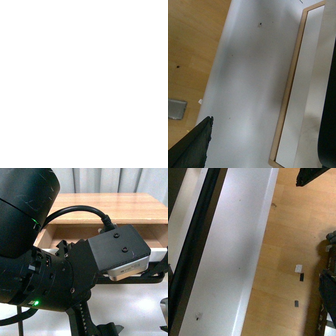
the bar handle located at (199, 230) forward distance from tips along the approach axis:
7 millimeters
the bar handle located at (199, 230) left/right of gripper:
Left
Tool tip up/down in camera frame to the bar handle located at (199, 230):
Up
